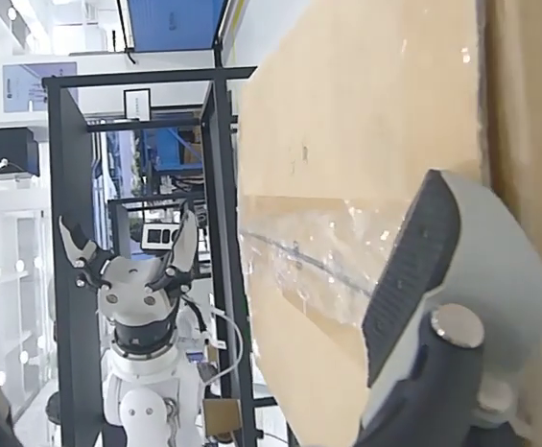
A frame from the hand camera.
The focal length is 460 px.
Tell me the distance from the viewpoint to point (144, 396). Answer in a sentence.
Answer:
That's 0.479 m.
Which is more close to camera, point (541, 143) or point (291, 162)? Answer in a sentence.
Answer:
Point (541, 143) is in front.
In this photo, does point (389, 444) lie less than 0.2 m from the point the shot was taken from? Reply YES or NO.
Answer:
YES
Point (479, 152) — depth? Tell me briefly.
Answer:
Somewhere near 0.106 m.
What's the depth to point (399, 420)? Tell me briefly.
Answer:
Depth: 0.075 m.
How far from the camera would you say point (474, 256) is? Tell me briefly.
Answer:
Somewhere near 0.087 m.
